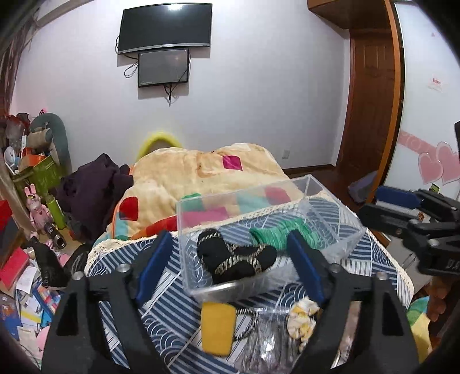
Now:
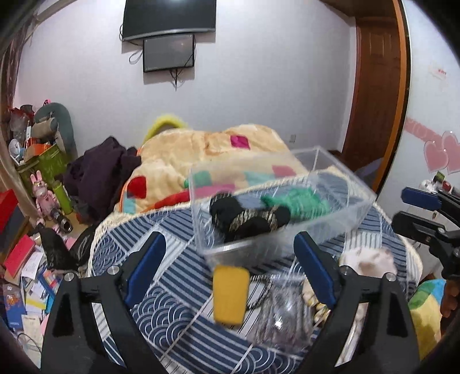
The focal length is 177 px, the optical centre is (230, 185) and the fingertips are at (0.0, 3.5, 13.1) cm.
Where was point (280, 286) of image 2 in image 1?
[266, 319]
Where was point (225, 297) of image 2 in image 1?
[213, 331]
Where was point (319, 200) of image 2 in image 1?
[309, 231]
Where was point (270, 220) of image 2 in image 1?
[255, 264]
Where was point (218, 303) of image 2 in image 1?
[206, 335]
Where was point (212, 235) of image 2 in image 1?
[201, 268]
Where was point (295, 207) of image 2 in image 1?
[284, 240]
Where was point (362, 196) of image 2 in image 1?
[353, 226]
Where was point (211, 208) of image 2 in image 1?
[198, 248]
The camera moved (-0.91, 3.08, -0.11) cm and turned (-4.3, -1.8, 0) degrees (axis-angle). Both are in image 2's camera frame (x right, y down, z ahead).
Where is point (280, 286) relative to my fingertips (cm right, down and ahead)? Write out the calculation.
In image 1: (266, 319)
Lens distortion: too large to triangulate
Depth ~ 16.9 cm
Right of the camera ~ 5.6 cm
Down from the camera ~ 11.2 cm
Offset = (right, down, depth) - fingertips = (5.6, 11.2, 16.9) - (0.0, 3.5, 13.1) = (5.6, 7.7, 3.8) cm
If I closed now, would that point be between the fingertips? no
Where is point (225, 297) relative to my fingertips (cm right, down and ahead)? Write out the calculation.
In image 1: (213, 331)
Lens distortion: too large to triangulate
Depth ~ 15.2 cm
Right of the camera ~ -0.4 cm
Down from the camera ~ 11.2 cm
Offset = (right, down, depth) - fingertips = (-0.4, 11.2, 15.2) - (0.0, 3.5, 13.1) = (-0.4, 7.7, 2.1) cm
If I closed now, would that point be between the fingertips? no
